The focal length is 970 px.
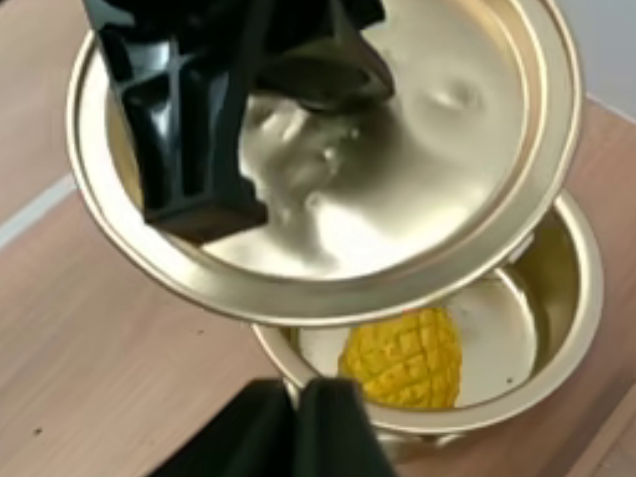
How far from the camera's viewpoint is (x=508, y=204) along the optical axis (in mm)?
296

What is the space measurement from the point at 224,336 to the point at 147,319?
0.137ft

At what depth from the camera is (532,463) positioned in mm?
460

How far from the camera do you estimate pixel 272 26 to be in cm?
23.6

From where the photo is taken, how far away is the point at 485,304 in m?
0.471

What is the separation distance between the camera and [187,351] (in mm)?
503

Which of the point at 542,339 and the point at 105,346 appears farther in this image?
the point at 105,346

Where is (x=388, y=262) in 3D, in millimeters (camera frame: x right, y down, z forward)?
(22, 7, 296)

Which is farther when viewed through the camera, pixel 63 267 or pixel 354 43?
pixel 63 267

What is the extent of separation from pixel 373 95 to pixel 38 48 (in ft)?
1.265

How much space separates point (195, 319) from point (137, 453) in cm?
7.5

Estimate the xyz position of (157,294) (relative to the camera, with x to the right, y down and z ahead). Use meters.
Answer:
(-0.083, 0.029, 0.523)

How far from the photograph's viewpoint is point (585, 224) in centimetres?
44.8

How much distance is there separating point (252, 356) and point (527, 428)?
0.142 metres

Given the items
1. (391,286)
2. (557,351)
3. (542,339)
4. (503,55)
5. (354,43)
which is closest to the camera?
(354,43)

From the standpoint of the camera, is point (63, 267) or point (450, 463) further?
point (63, 267)

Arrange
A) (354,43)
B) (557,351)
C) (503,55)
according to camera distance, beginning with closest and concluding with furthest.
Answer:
(354,43) < (503,55) < (557,351)

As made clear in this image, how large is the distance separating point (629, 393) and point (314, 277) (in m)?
0.224

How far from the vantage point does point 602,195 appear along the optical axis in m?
0.547

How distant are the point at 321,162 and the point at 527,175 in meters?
0.066

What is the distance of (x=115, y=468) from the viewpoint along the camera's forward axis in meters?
0.470

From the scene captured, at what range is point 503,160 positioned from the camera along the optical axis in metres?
0.308

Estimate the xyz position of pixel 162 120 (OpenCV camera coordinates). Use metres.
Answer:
(-0.035, -0.027, 0.222)
